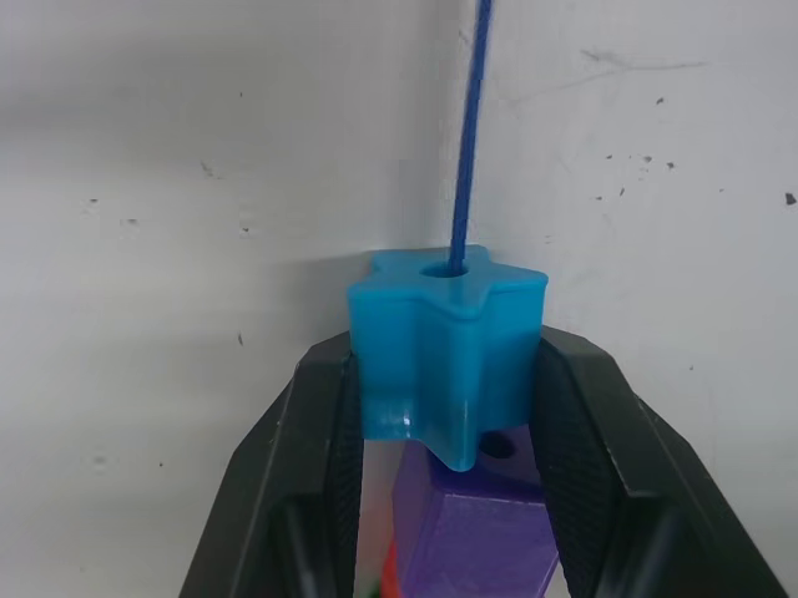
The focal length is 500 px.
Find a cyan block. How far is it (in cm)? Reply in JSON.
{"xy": [444, 345], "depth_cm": 7.5}
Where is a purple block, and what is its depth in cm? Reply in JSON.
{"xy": [471, 530], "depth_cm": 8.8}
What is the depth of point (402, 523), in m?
0.103
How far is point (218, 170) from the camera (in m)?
0.091
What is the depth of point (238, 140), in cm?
8.9
